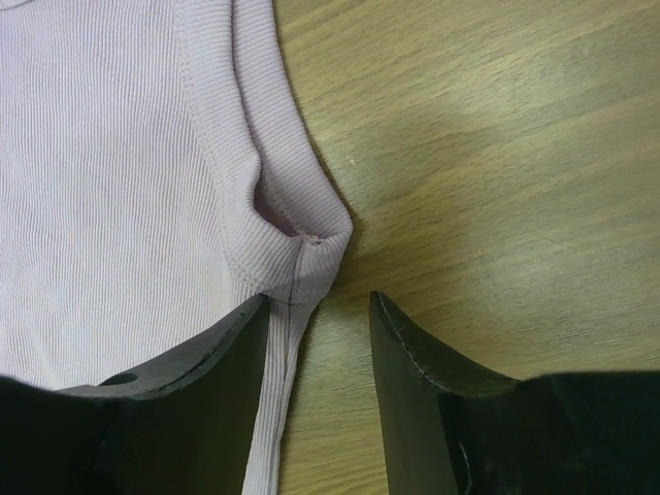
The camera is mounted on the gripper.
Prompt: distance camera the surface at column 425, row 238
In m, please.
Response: About 0.148 metres.

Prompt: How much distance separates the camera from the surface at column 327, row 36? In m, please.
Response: 0.140 metres or so.

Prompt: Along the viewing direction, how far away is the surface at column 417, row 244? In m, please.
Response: It's roughly 0.149 metres from the lens.

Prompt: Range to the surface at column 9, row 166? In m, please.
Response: About 0.186 metres from the camera.

